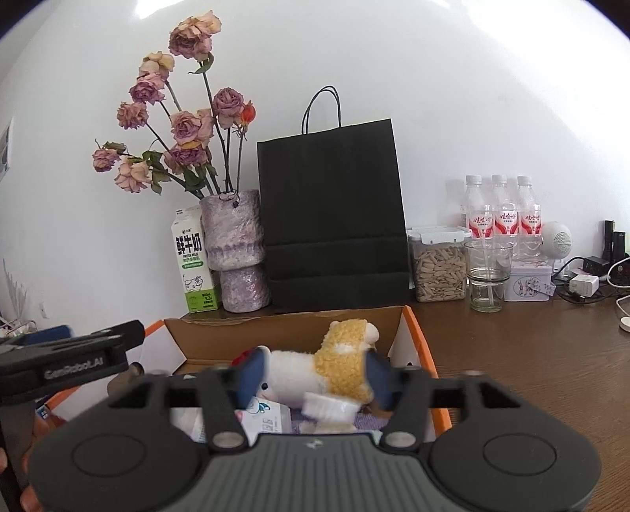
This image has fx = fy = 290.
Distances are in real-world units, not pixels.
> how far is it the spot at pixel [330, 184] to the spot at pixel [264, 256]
approx 0.196 m
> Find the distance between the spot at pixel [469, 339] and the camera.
I'd say 0.362 m.
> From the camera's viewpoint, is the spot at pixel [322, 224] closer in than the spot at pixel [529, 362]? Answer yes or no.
No.
